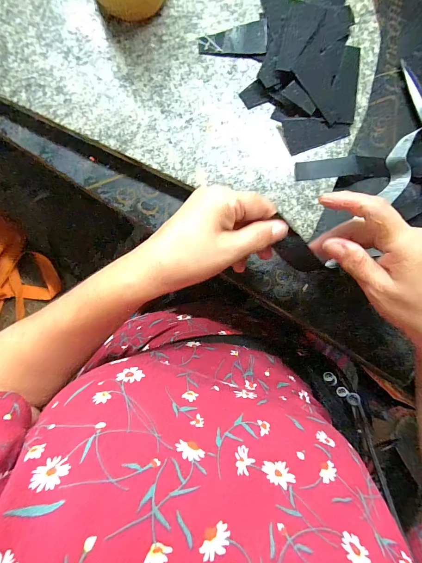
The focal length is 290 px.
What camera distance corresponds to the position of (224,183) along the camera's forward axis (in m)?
0.282

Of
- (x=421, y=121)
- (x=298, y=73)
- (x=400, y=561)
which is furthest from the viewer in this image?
(x=421, y=121)

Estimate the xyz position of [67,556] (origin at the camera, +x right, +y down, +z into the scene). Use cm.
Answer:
(-6.1, 11.7, 12.2)

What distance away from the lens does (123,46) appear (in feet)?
0.885

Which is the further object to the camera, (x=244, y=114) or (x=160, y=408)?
(x=244, y=114)

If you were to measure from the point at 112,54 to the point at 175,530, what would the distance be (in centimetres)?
36.8

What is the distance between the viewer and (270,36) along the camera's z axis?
0.902 ft

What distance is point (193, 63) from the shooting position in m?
0.276

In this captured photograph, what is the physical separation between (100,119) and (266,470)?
0.323m

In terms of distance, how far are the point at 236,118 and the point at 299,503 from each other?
31.9cm

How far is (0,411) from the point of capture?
19.6cm

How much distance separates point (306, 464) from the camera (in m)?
0.206

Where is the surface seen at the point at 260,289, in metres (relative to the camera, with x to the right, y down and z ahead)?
(0.053, 0.008, 0.307)

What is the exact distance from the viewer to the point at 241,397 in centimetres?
23.6

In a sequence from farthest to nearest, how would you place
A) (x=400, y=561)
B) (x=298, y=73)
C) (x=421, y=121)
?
(x=421, y=121), (x=298, y=73), (x=400, y=561)

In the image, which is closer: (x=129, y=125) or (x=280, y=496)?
(x=280, y=496)

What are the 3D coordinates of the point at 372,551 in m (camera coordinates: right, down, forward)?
(0.097, 0.161, 0.170)

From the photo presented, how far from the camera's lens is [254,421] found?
0.220 meters

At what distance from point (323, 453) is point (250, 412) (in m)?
0.062

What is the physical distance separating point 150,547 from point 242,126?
1.048 feet

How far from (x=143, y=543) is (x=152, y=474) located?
0.031m

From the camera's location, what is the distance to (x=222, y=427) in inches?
8.19
